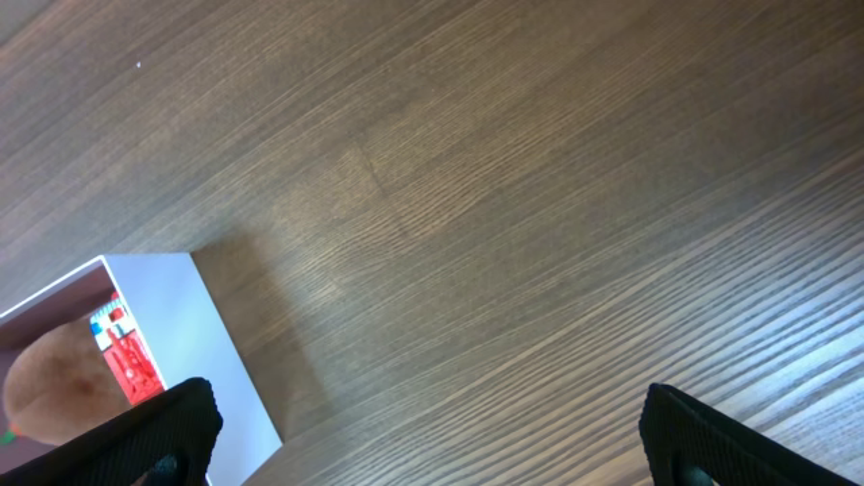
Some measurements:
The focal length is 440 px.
Query: How far should the hand move laterally to line up with the brown plush?
Result: 270 millimetres left
Query: How far must the jaws travel forward to reach the level of the brown plush?
Result: 170 millimetres
